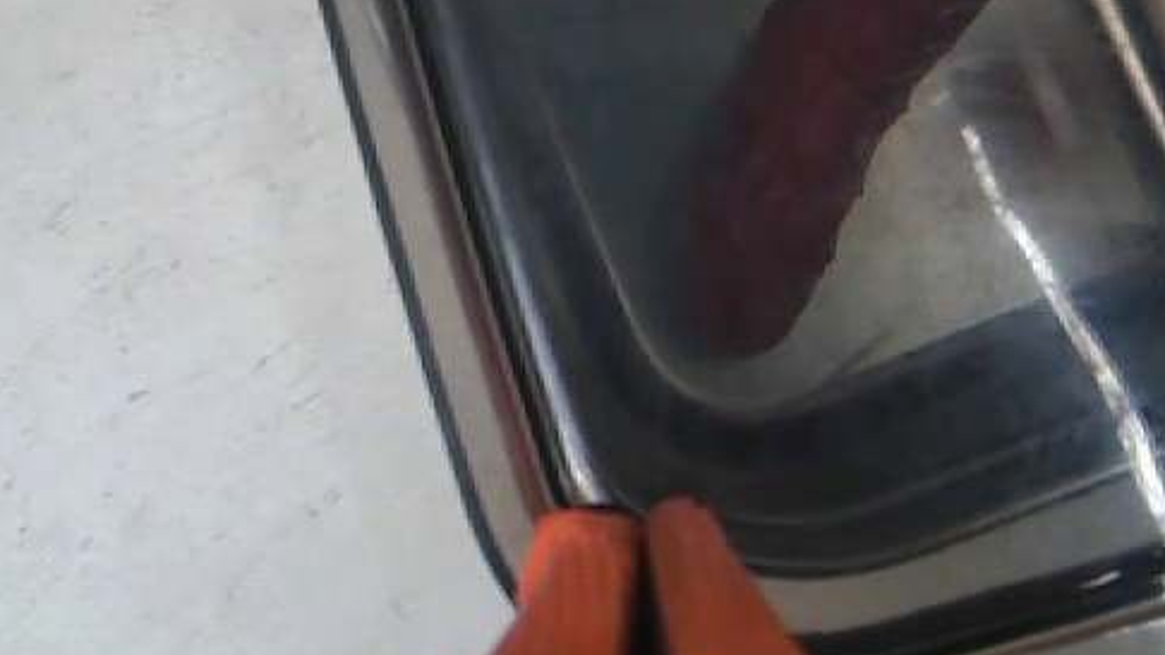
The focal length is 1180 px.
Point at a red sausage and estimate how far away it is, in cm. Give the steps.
Pixel: (847, 97)
Endpoints: (755, 32), (895, 120)
Size in pixels = sqrt((895 - 755)**2 + (120 - 32)**2) = 165 px
True size ~ 2.8 cm
Depth = focal length * true size / size in pixels = 1180 * 2.8 / 165 = 20.0 cm
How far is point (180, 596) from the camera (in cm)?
20.2
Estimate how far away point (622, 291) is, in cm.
20.4
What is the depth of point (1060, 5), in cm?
20.6
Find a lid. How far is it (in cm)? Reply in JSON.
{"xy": [1015, 411], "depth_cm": 20.4}
